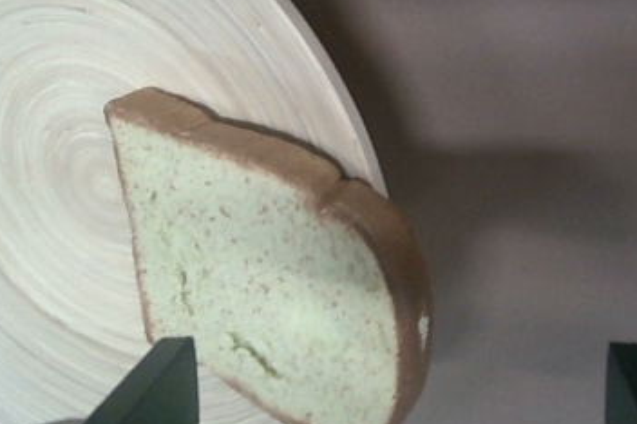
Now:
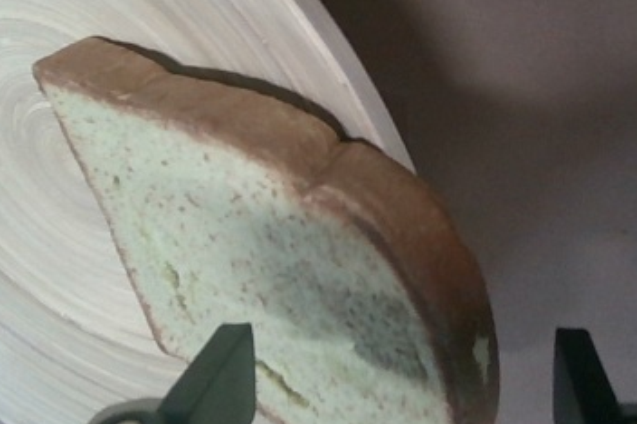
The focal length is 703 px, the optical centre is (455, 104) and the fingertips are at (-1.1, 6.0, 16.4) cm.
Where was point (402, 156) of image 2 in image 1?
[383, 192]
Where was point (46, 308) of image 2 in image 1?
[37, 308]
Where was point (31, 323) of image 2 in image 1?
[20, 320]
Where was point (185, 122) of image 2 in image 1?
[237, 154]
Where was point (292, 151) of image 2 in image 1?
[314, 180]
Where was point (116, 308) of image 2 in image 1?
[104, 311]
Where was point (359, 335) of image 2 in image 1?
[340, 312]
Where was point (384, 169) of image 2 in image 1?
[373, 197]
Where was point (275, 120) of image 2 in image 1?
[301, 159]
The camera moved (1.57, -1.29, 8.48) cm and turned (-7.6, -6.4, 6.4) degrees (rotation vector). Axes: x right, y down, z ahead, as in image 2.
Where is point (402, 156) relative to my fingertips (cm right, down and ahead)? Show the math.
Same point in image 1: (383, 192)
Lens distortion: small
Without the rotation = (383, 192) rotated by (7.6, 6.4, -6.4) degrees = (467, 101)
Disparity in x = 467 - 402 = 65 px
Pixels from centre = 467 - 455 = 12 px
Depth = (focal length * move right - pixels from centre * move ahead) / disparity = (703 * 1.57 - 12 * 8.48) / 65 = (1103.71 - 101.76) / 65 = 1001.95 / 65 = 15.4 cm
Right of the camera = (x - centre x) * depth / focal length = (402 - 455) * 15.4 / 703 = -1.2 cm
Down from the camera = (y - centre y) * depth / focal length = (156 - 104) * 15.4 / 703 = 1.1 cm
Offset = (right, down, depth) - fingertips = (-1.2, 1.1, 15.4) - (-1.1, 6.0, 16.4) = (-0.1, -4.9, -1.0) cm
Would the fingertips close on that exact spot? no
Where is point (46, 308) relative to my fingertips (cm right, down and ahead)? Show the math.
Same point in image 1: (37, 308)
Lens distortion: small
Without the rotation = (37, 308) rotated by (7.6, 6.4, -6.4) degrees = (166, 239)
Disparity in x = 166 - 46 = 120 px
Pixels from centre = 166 - 455 = -289 px
Depth = (focal length * move right - pixels from centre * move ahead) / disparity = (703 * 1.57 - (-289) * 8.48) / 120 = (1103.71 - (-2450.72)) / 120 = 3554.43 / 120 = 29.6 cm
Right of the camera: about -17.4 cm
Down from the camera: about 8.7 cm
Offset = (right, down, depth) - fingertips = (-17.4, 8.7, 29.6) - (-1.1, 6.0, 16.4) = (-16.3, 2.7, 13.2) cm
Would the fingertips close on that exact spot? no
